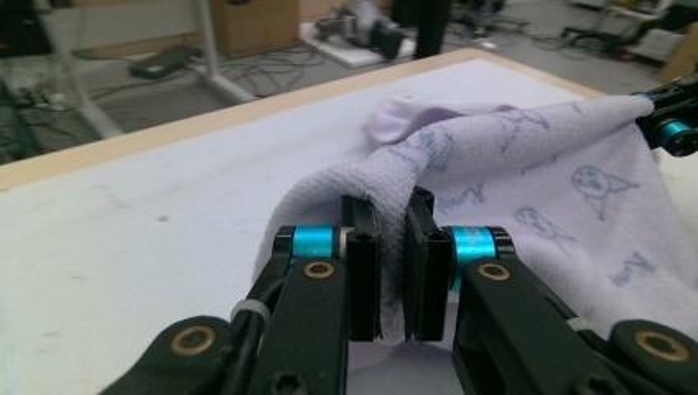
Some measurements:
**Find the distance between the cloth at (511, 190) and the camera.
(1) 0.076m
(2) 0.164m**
(2) 0.164m

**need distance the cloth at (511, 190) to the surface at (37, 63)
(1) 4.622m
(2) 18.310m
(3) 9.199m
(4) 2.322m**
(4) 2.322m

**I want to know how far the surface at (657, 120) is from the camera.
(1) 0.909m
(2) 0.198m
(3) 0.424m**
(2) 0.198m

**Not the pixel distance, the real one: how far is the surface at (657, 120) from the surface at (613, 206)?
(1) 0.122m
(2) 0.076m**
(2) 0.076m

